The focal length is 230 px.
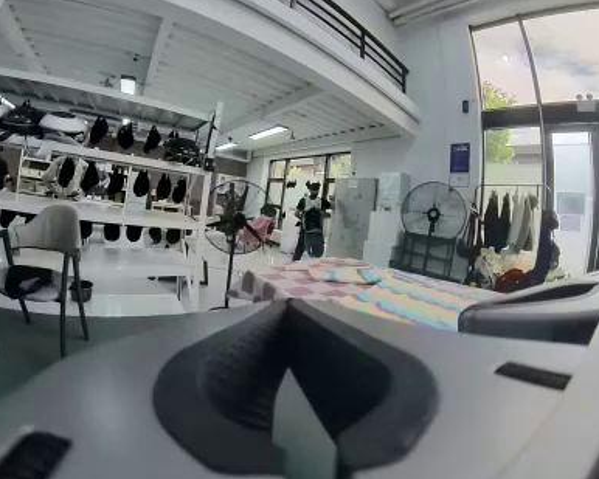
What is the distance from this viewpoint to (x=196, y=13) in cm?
112.3

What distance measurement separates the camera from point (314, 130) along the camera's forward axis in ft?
15.06

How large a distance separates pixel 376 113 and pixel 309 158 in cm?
291.2

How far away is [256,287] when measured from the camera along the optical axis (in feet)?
2.62

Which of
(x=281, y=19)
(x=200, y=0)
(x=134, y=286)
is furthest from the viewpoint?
(x=134, y=286)

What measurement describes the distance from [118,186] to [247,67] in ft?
6.59

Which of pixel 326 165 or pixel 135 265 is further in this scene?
pixel 326 165

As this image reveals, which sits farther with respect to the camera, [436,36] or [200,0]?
[436,36]

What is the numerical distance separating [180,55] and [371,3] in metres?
3.35

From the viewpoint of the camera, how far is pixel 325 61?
196.3cm

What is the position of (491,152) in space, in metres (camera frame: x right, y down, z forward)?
(2.936, -1.162, 2.863)

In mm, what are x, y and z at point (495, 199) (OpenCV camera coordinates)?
(2630, -414, 2634)

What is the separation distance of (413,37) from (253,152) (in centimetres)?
452.3

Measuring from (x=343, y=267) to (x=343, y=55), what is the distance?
2.30 m

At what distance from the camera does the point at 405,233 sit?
3.54 metres

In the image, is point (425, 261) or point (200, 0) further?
point (425, 261)

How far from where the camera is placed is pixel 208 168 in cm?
157.7

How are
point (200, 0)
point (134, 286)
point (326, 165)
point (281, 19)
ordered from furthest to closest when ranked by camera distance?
point (326, 165), point (134, 286), point (281, 19), point (200, 0)

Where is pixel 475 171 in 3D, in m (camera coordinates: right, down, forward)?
(2.565, -0.868, 2.880)

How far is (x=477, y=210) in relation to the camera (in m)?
2.92

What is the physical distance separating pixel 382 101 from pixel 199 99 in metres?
2.90

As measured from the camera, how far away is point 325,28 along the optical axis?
2194 mm

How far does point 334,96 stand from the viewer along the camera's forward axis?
2.94 meters
